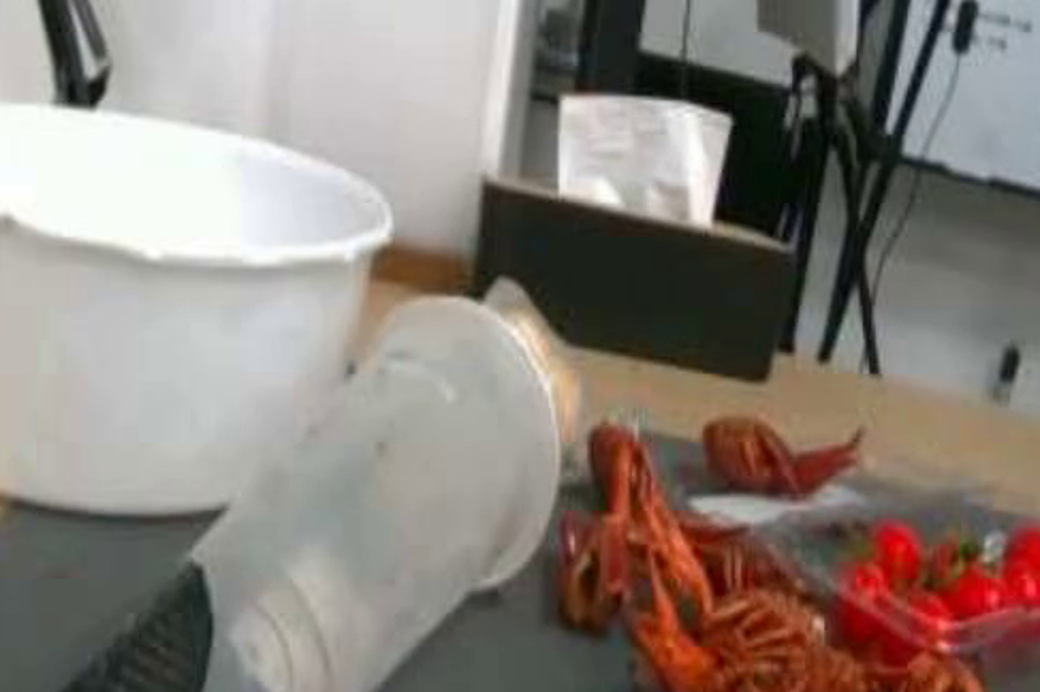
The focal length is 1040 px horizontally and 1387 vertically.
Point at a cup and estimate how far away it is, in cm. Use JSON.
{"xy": [381, 526], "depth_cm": 32.5}
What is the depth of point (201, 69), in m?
0.796
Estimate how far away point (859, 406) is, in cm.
79.6
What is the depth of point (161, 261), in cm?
36.7
